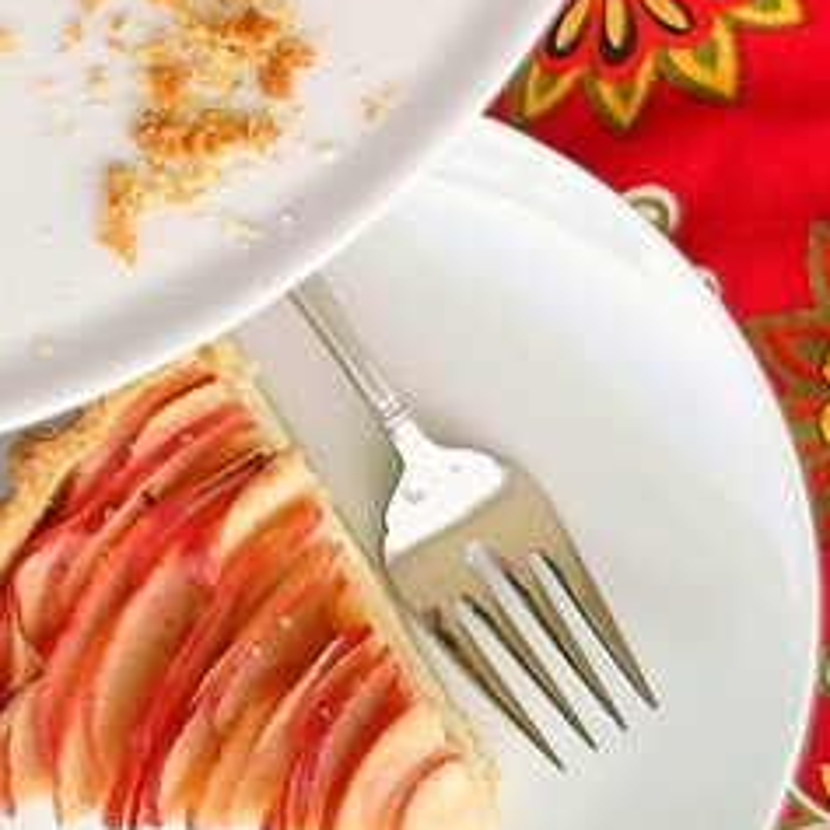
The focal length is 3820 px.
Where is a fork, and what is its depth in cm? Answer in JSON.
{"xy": [481, 555], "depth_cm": 72.3}
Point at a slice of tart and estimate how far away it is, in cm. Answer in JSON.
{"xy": [173, 646], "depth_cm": 71.3}
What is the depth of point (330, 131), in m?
0.623
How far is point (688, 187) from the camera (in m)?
0.734
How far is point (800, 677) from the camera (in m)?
0.715
